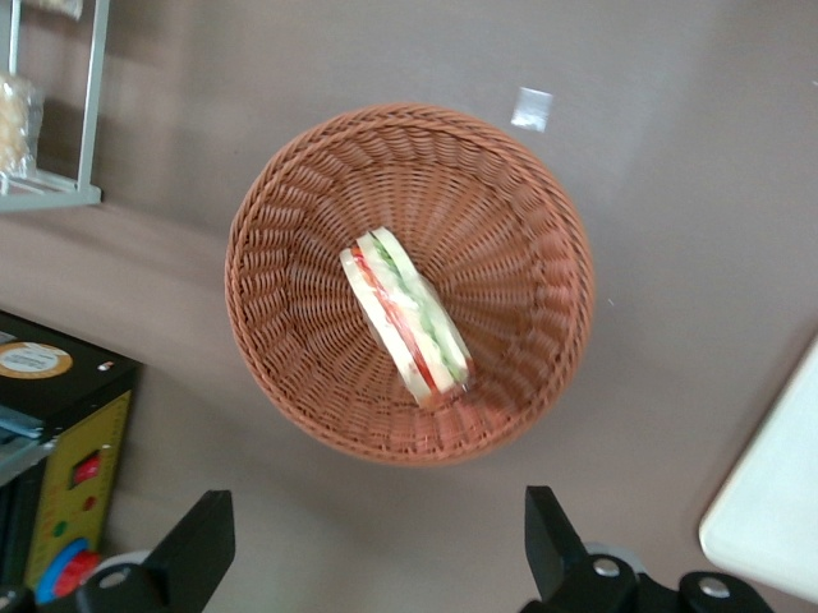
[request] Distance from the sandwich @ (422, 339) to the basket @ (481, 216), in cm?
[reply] roughly 12.8 centimeters
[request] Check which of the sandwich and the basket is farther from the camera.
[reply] the basket
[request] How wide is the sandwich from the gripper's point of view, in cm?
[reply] roughly 5.0 centimeters
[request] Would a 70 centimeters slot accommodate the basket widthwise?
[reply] yes
